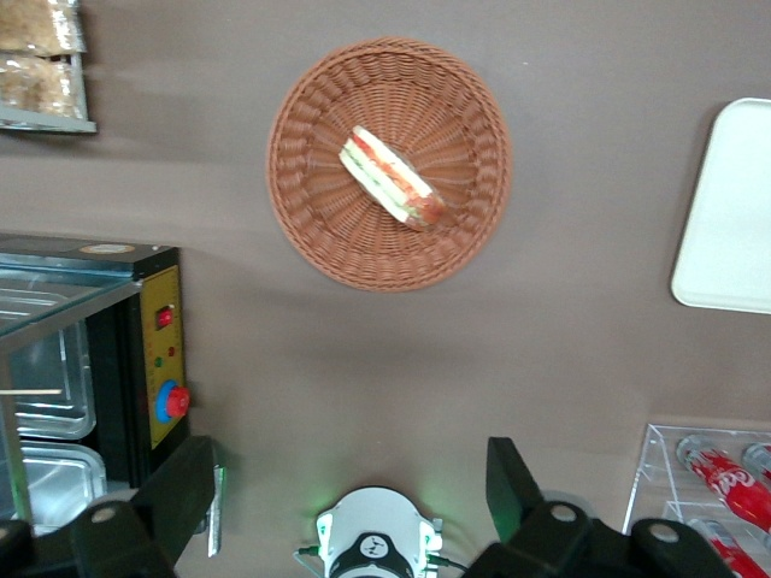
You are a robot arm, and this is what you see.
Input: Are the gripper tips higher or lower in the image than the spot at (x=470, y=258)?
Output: Lower
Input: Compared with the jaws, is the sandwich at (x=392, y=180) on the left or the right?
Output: Right
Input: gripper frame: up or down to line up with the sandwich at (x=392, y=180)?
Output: Up
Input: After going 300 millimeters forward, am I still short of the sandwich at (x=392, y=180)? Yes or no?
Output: Yes
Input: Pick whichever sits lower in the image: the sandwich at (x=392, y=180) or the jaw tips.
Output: The jaw tips
